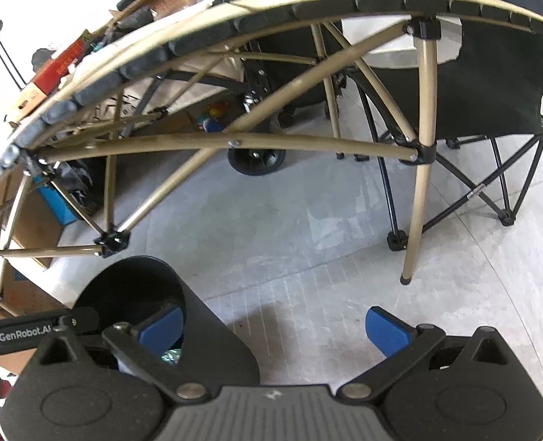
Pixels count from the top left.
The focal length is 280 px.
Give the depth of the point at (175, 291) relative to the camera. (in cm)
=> 39.4 centimeters
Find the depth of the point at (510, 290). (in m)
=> 0.409 meters
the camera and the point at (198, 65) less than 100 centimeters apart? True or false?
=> true
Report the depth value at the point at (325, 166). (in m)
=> 0.786 meters
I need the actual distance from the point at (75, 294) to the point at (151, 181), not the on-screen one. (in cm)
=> 50.4 centimeters
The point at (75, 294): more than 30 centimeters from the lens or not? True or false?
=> true
